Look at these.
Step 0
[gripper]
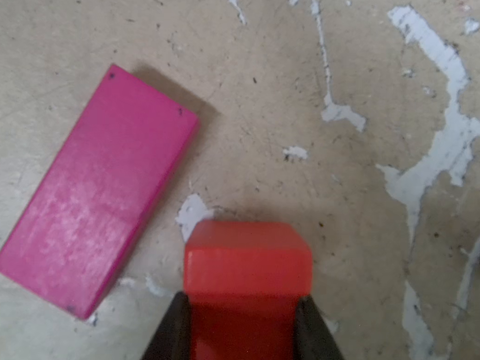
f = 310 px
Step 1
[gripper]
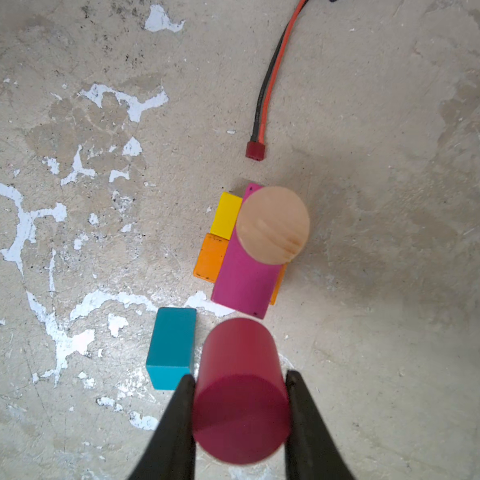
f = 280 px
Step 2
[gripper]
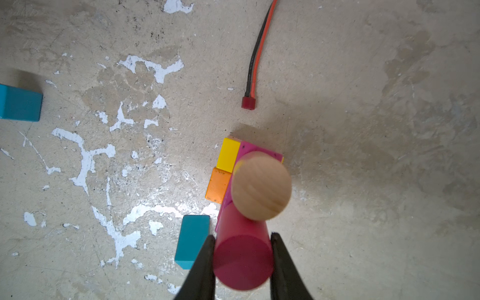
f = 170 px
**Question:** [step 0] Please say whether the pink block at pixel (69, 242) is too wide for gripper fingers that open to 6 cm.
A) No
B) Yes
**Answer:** A) No

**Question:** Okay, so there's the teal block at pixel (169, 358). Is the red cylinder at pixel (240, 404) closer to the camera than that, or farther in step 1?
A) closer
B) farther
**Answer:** A) closer

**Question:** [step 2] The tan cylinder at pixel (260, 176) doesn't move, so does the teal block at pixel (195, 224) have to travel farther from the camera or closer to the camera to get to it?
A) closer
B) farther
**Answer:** A) closer

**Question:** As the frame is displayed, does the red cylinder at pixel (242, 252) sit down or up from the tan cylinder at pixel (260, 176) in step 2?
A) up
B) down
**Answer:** B) down

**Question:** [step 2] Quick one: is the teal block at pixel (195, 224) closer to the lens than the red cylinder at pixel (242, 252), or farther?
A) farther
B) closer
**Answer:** A) farther

